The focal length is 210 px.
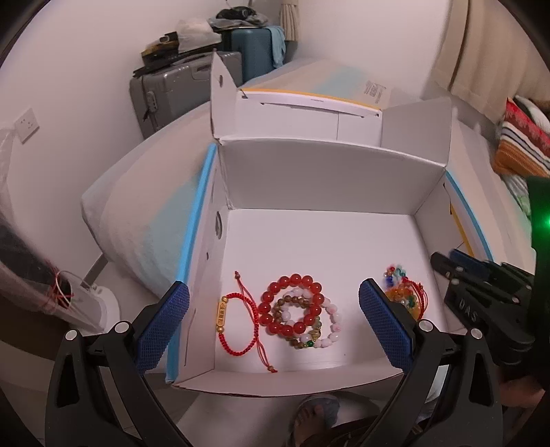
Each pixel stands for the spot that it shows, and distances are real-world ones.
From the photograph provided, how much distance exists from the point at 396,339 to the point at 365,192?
255 mm

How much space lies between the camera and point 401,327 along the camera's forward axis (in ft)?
0.213

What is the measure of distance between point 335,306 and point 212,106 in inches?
10.57

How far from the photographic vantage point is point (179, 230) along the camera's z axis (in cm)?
28.6

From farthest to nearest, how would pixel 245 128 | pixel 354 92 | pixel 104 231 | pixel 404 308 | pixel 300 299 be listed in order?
1. pixel 354 92
2. pixel 245 128
3. pixel 104 231
4. pixel 300 299
5. pixel 404 308

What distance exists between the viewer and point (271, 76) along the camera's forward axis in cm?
73.3

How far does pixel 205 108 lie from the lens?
1.663ft

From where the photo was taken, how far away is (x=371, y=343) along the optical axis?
206mm

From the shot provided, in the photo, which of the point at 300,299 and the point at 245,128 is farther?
the point at 245,128

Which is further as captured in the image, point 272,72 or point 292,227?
point 272,72

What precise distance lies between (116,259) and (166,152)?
23.8cm

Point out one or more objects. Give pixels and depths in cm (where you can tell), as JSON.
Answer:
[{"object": "open white cardboard box", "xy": [320, 241], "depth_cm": 28.7}, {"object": "striped cushion", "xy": [523, 144]}, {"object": "red bead bracelet", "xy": [292, 303]}, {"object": "red cord bracelet", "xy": [237, 323]}]

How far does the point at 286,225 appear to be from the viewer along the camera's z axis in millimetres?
299

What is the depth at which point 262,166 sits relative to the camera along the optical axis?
0.249 m

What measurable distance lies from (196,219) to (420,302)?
0.303m

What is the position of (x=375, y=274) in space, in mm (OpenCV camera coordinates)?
(140, 66, 261)

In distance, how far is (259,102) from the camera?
15.55 inches

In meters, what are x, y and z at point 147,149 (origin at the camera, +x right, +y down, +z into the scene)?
(-0.291, -0.176, 0.401)
